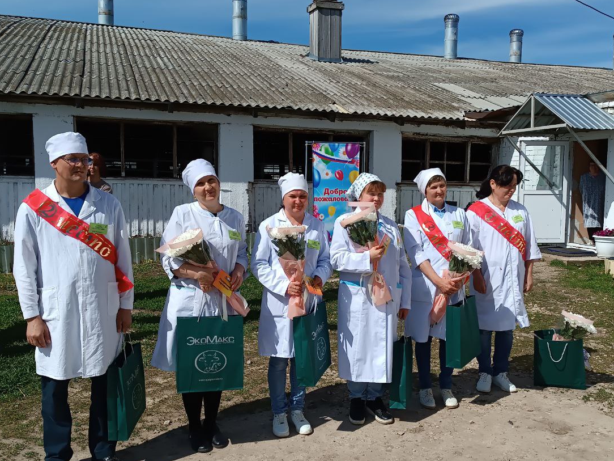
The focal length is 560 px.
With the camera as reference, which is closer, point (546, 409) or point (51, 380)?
point (51, 380)

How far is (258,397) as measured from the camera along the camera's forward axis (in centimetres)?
454

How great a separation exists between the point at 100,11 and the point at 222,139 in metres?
11.1

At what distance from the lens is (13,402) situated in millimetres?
4390

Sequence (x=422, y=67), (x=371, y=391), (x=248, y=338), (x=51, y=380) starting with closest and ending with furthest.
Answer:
(x=51, y=380) → (x=371, y=391) → (x=248, y=338) → (x=422, y=67)

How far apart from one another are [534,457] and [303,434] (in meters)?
1.48

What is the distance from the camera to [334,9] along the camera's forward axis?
57.8ft

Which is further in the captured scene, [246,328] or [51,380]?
[246,328]

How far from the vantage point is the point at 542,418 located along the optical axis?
4.04 metres

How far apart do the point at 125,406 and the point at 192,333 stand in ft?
1.83

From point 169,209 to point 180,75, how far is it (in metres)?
3.18

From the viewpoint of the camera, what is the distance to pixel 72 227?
123 inches

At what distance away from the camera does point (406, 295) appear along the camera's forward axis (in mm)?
4076

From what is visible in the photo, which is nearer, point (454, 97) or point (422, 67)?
point (454, 97)

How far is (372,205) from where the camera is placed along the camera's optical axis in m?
3.85

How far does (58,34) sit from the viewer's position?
1476 centimetres

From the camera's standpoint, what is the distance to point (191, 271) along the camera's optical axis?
11.3 ft

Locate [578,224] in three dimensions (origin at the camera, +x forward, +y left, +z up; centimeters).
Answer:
(1264, -614, 13)

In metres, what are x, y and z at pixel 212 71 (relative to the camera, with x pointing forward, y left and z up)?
(13.47, 2.25, 3.78)

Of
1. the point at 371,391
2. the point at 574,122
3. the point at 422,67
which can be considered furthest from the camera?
the point at 422,67

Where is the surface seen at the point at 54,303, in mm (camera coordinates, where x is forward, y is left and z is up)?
(3111, 1387, -399)

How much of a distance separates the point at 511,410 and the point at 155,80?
10.1 m

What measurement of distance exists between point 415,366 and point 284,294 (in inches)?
89.0
